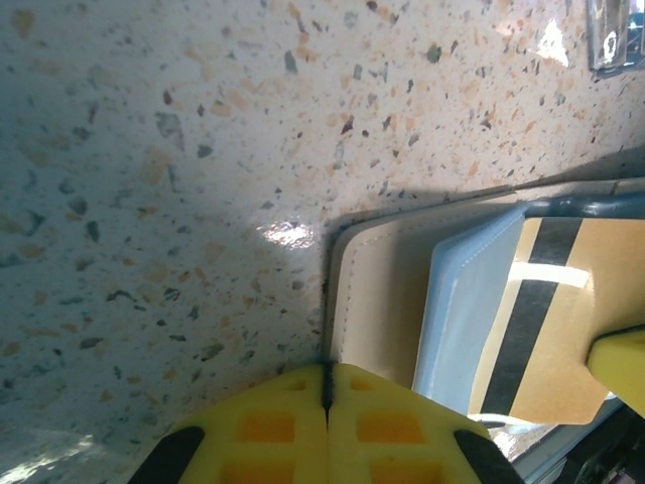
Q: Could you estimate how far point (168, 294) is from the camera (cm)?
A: 6 centimeters
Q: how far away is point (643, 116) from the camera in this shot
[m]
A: 0.13 meters
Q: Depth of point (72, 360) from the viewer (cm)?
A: 6 centimeters
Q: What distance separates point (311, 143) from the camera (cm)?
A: 7 centimeters
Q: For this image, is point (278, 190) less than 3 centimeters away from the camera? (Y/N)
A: N
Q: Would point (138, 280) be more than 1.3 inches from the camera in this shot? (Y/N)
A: Y
